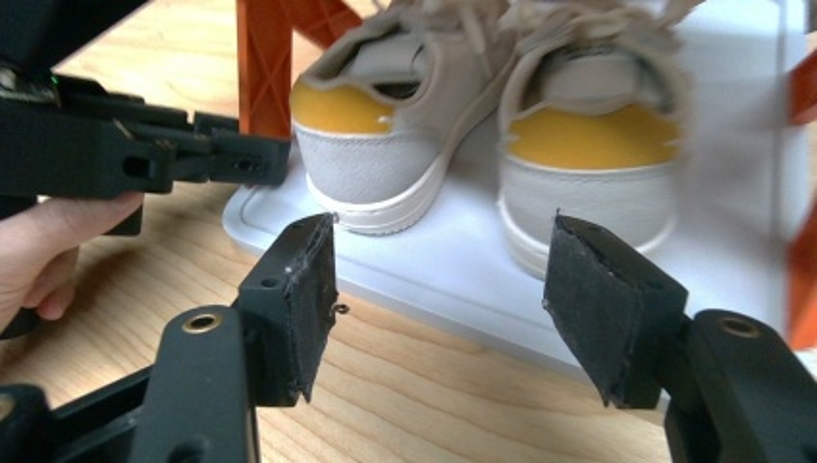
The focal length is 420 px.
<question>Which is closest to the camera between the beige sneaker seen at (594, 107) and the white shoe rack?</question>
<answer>beige sneaker</answer>
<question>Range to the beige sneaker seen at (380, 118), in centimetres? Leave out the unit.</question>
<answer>15.2</answer>
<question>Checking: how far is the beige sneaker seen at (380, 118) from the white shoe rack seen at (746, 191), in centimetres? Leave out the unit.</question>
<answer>15.0</answer>
